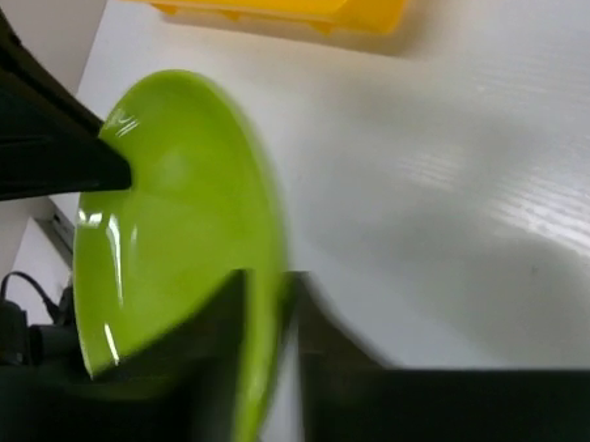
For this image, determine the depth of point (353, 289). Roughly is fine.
0.34 m

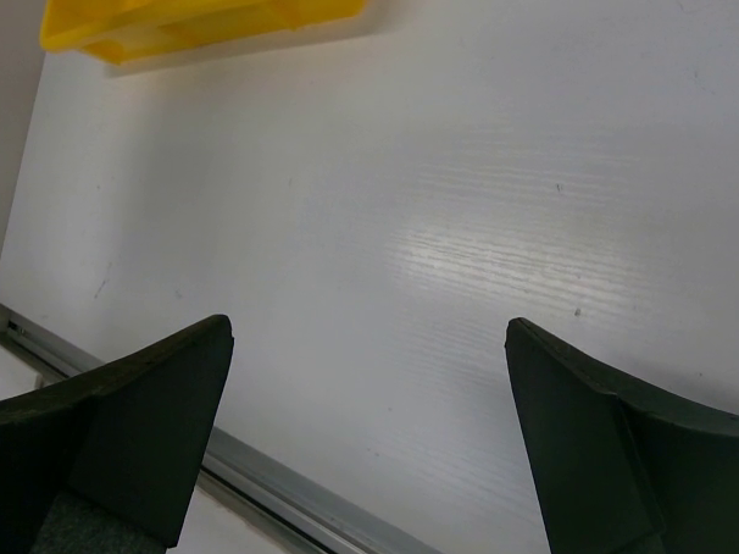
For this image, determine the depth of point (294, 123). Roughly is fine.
0.34 m

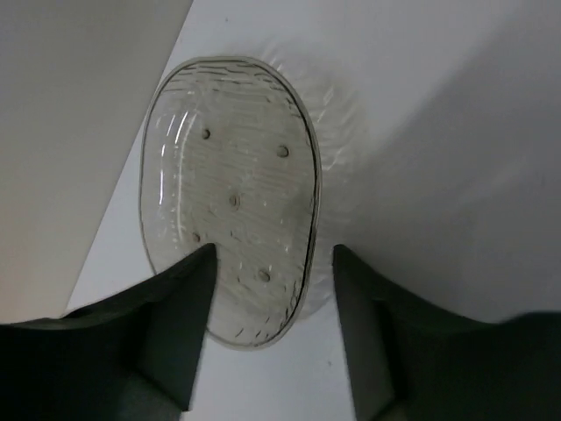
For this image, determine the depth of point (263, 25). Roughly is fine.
0.17 m

